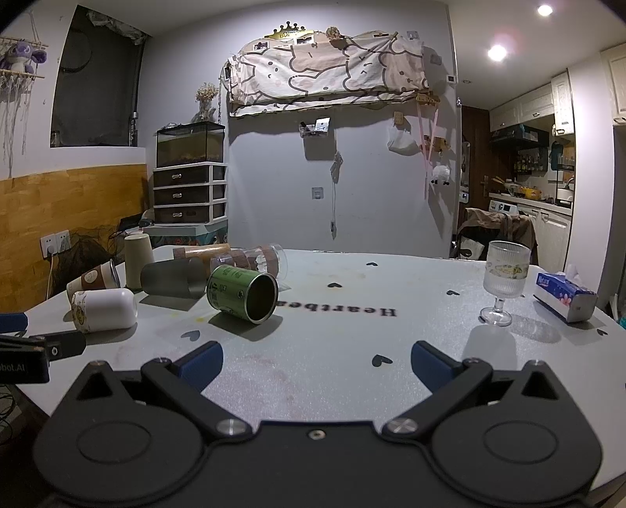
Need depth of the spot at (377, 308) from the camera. approximately 464 mm
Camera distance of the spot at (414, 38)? approximately 1009 mm
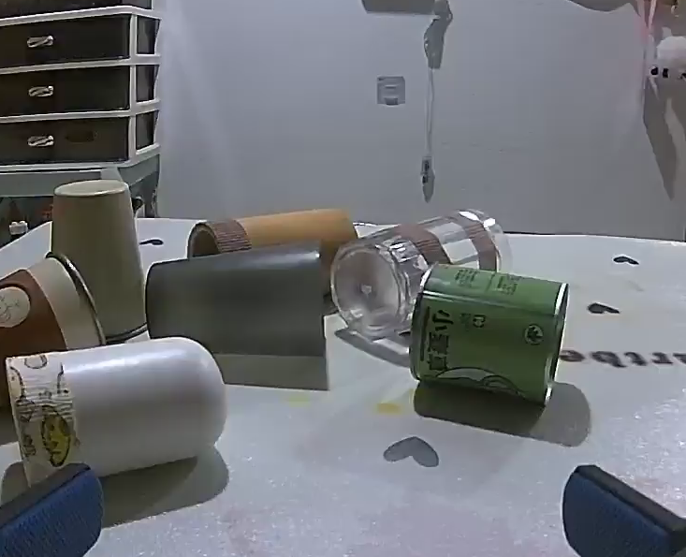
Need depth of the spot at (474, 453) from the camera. approximately 354 mm
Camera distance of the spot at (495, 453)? approximately 355 mm
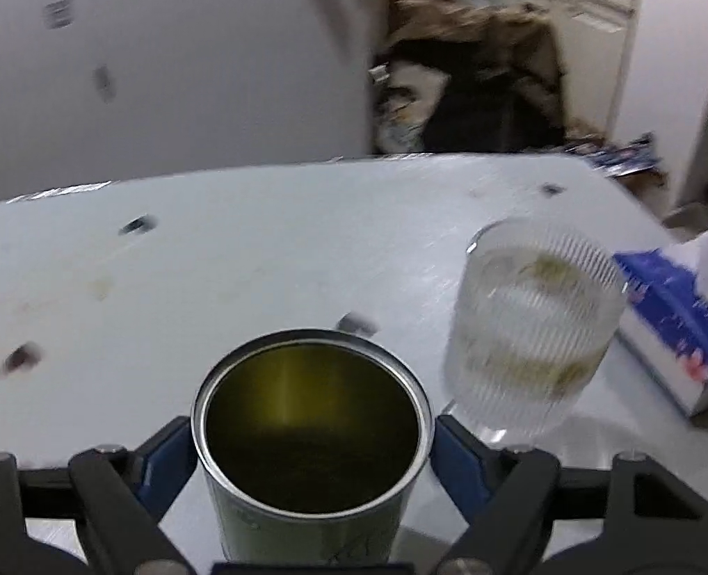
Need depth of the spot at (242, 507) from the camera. approximately 109 mm
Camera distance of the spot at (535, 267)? approximately 207 mm
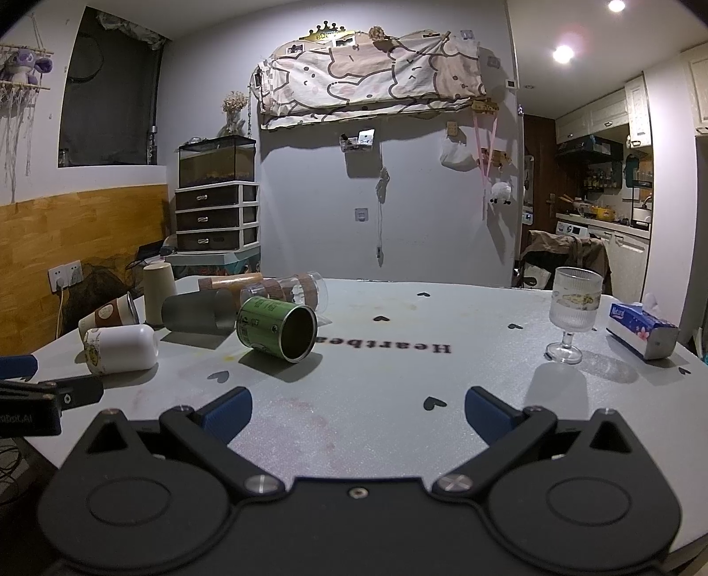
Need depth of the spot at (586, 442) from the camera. approximately 63 mm
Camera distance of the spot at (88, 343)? approximately 312 mm
